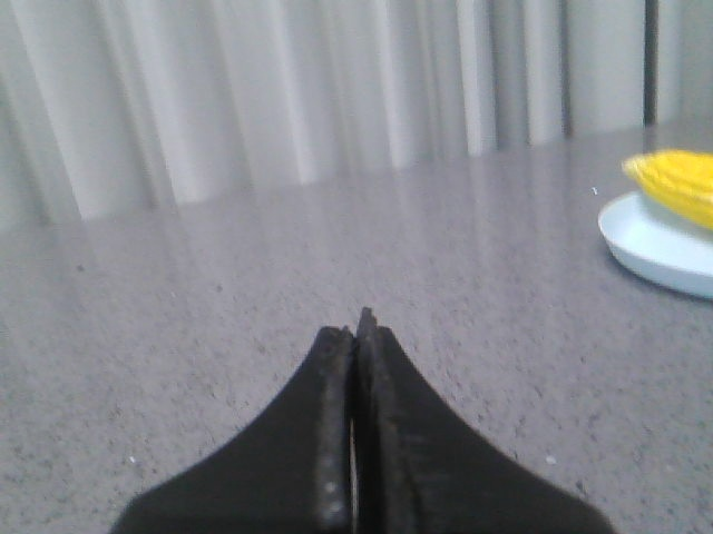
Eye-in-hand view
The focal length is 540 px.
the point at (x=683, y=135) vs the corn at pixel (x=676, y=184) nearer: corn at pixel (x=676, y=184)
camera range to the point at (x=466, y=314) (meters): 0.342
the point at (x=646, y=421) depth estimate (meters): 0.235
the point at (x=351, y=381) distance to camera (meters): 0.105
